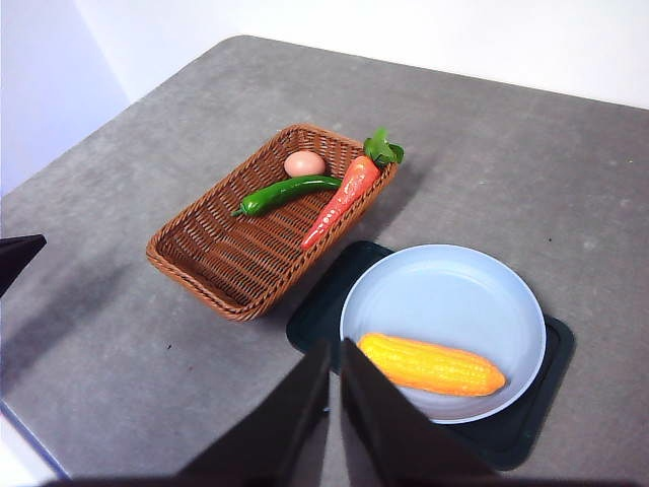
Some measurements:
Operator: Is it the orange-yellow corn @ 431,366 or the carrot @ 339,198 that's closer to the camera?
Robot: The orange-yellow corn.
Operator: For the black tray @ 507,441 and the surface at 66,324, whose distance to the camera is larger?
Robot: The surface at 66,324.
Operator: i need the depth for the blue plate @ 446,294
[cm]
Robot: Around 50.6 centimetres.
Operator: What's the length of the vector from the orange-yellow corn @ 431,366 to the brown wicker basket @ 202,259, in cm?
Robot: Around 32.7 centimetres.
Operator: the camera and the surface at 209,74 more than 40 centimetres apart? (yes/no)
Robot: Yes.
Operator: Taking 30 centimetres as the threshold, is the brown wicker basket @ 202,259 beyond it from the camera? (yes/no)
Robot: Yes.
